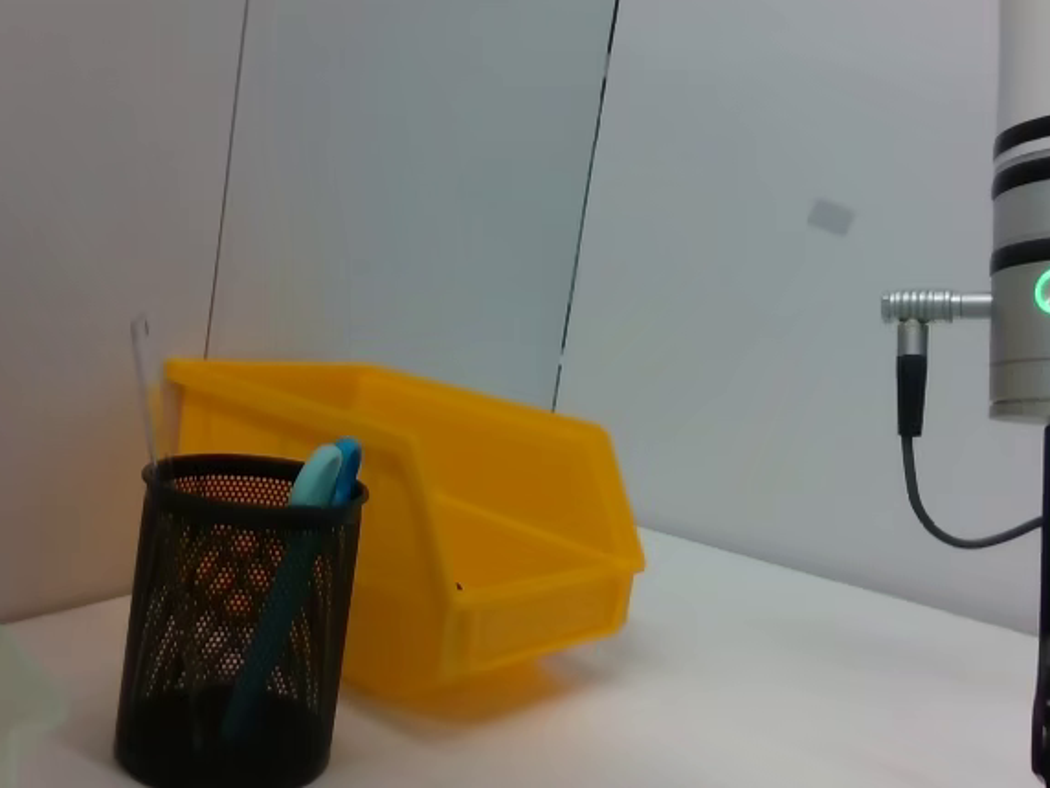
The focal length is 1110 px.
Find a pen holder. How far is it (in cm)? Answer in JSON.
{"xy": [219, 535], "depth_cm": 37.9}
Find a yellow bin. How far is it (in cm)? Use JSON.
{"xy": [502, 553], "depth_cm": 58.8}
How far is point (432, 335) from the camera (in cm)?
77.5
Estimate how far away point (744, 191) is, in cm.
86.0
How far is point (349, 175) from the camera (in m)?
0.672
